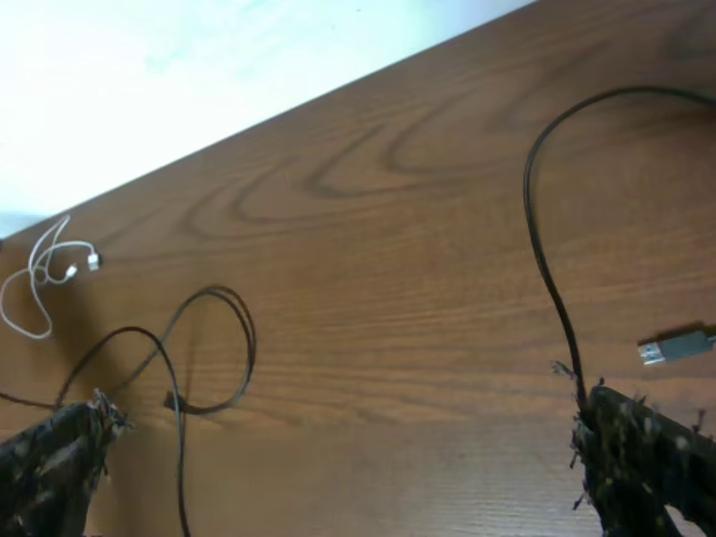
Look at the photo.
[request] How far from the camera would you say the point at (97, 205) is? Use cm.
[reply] ~73 cm
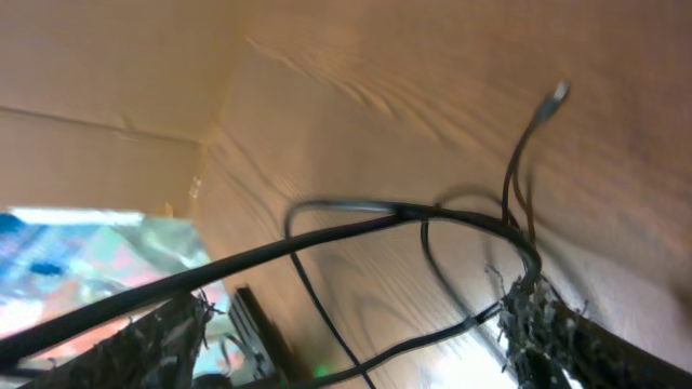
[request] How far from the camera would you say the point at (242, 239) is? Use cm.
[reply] ~67 cm
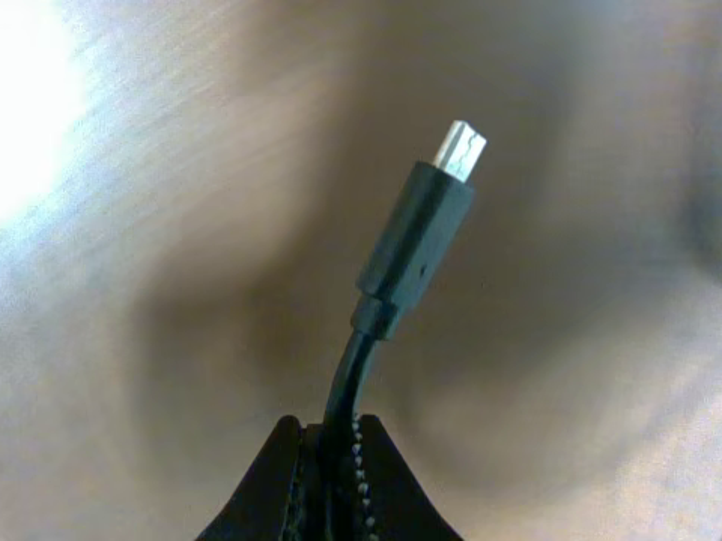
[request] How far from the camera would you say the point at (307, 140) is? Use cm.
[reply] ~10 cm
